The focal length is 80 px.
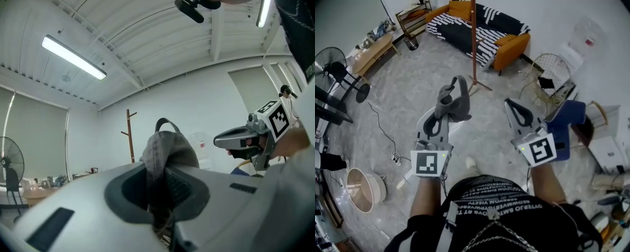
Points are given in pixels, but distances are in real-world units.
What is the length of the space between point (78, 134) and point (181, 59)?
113.36 inches

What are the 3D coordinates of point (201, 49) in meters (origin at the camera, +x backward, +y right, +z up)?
(-1.148, 0.844, 1.408)

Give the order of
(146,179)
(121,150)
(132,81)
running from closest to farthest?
(146,179)
(132,81)
(121,150)

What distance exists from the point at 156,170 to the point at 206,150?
149.4cm

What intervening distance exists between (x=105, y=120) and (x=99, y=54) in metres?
1.747

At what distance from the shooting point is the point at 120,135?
1951mm

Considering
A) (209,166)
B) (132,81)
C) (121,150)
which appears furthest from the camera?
(121,150)

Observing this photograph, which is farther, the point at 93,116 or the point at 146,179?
the point at 93,116

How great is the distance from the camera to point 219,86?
51.33 inches

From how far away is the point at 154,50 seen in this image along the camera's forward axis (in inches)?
43.33

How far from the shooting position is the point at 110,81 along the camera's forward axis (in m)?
1.586

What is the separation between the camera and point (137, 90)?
1.812 m

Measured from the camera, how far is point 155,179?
0.089 meters

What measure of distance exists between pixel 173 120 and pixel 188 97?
0.526 meters

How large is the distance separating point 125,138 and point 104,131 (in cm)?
84.7

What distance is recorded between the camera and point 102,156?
82.54 inches

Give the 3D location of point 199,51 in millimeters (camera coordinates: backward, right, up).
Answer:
(-1185, 820, 1394)

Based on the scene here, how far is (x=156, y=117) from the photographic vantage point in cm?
167.9

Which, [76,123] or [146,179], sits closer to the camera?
[146,179]

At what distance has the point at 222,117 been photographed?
4.124 ft

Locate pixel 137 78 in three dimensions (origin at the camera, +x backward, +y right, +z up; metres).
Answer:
(-1.551, -0.401, 0.966)

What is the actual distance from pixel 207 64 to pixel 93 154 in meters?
3.406
